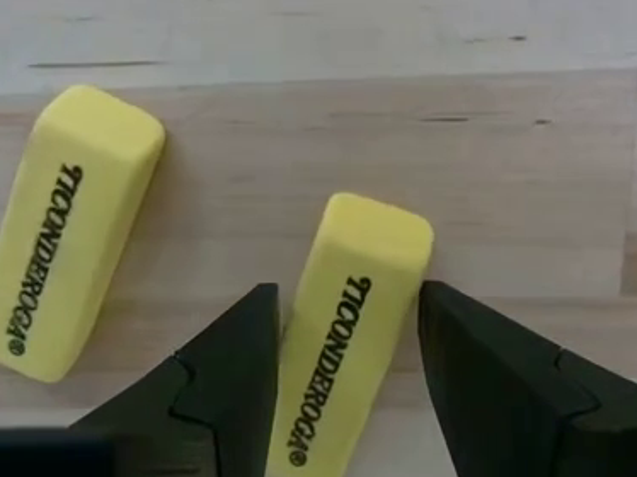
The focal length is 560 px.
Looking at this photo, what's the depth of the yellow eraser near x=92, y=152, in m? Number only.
0.102

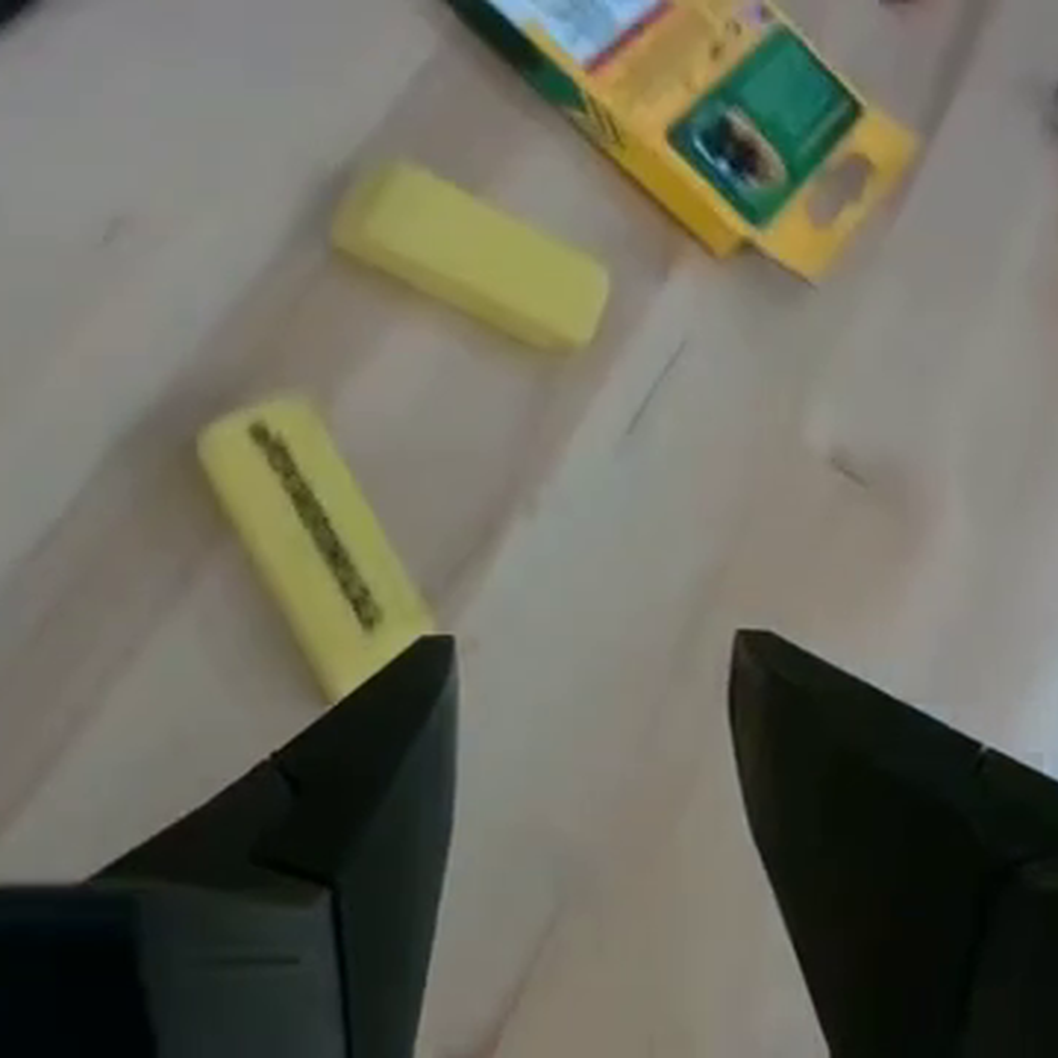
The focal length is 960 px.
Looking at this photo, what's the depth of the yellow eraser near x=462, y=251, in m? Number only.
0.197

